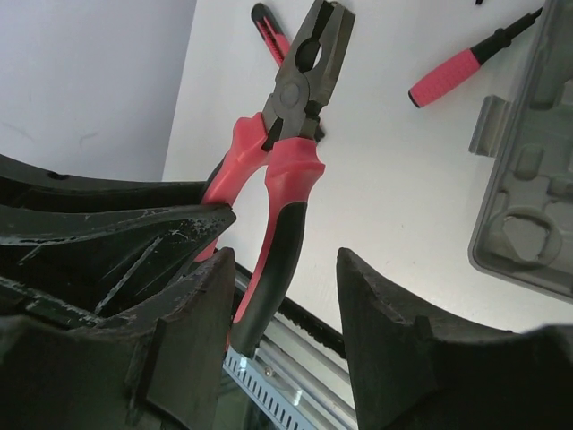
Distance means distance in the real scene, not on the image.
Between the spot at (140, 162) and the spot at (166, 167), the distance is 7.5 cm.
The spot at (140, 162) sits 67.5 cm from the camera.
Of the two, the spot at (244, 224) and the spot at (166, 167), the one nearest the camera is the spot at (244, 224).
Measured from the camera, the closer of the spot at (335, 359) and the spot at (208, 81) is the spot at (335, 359).
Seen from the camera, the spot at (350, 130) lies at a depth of 36.5 cm.
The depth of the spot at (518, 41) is 26.1 cm.
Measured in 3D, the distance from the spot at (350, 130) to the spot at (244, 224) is 19.6 cm.
